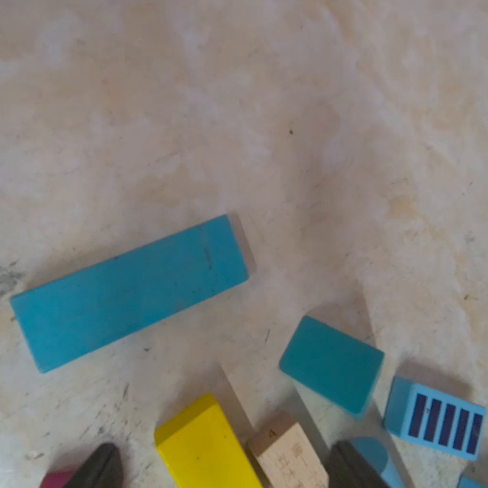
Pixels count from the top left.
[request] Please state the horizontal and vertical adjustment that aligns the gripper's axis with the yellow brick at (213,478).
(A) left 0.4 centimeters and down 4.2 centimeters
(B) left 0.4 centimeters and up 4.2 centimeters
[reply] (A) left 0.4 centimeters and down 4.2 centimeters
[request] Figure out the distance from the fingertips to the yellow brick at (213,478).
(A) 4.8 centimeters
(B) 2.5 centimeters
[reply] (A) 4.8 centimeters
